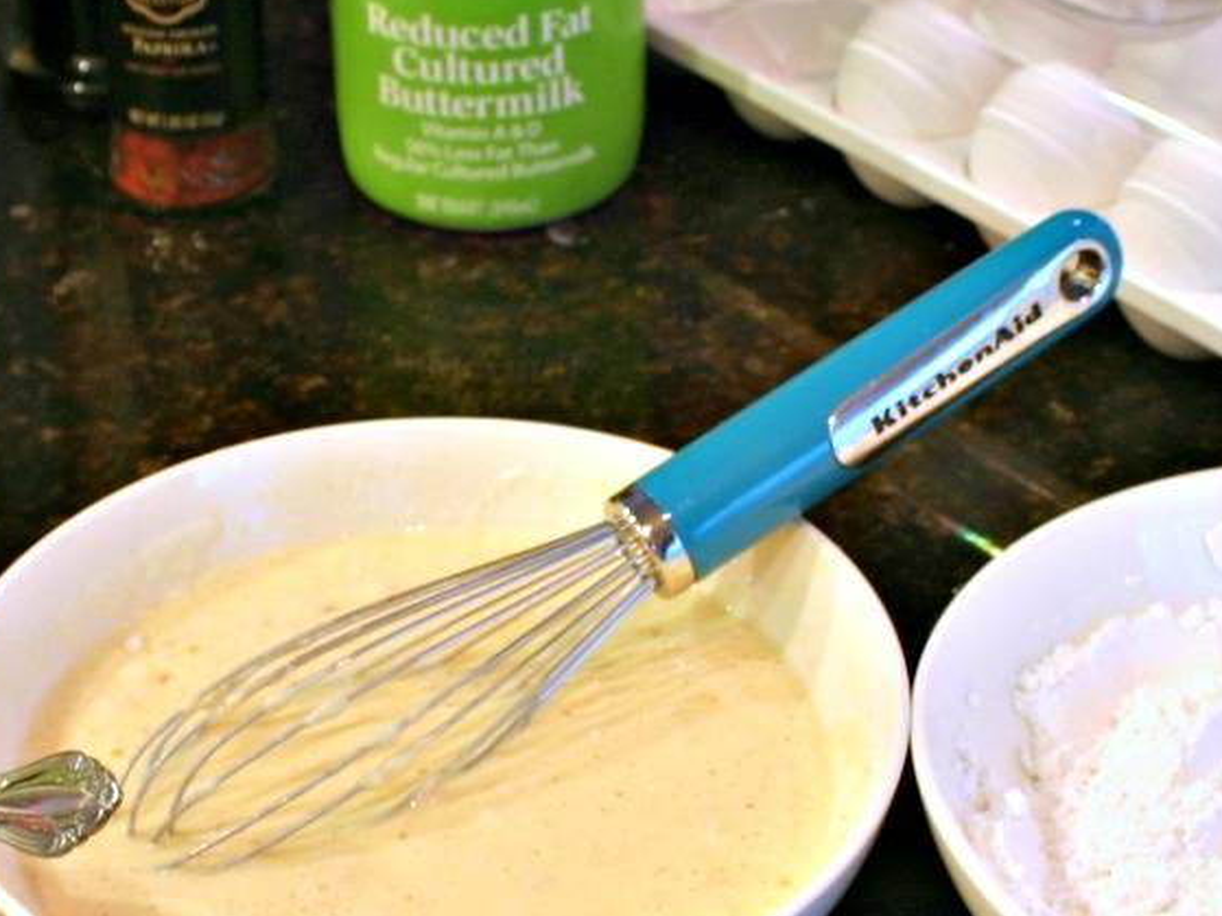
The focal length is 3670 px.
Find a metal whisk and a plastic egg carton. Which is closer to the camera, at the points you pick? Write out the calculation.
Metal whisk: pixel (580, 584), depth ≈ 84.0 cm
Plastic egg carton: pixel (1135, 88), depth ≈ 97.7 cm
Comparison: 84.0 < 97.7
Closer to the camera: metal whisk
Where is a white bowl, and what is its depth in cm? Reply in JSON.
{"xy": [381, 499], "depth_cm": 87.7}
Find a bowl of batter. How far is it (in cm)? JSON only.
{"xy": [482, 862], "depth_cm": 78.5}
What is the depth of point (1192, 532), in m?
0.845
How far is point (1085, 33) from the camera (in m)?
0.989
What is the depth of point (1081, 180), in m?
0.943
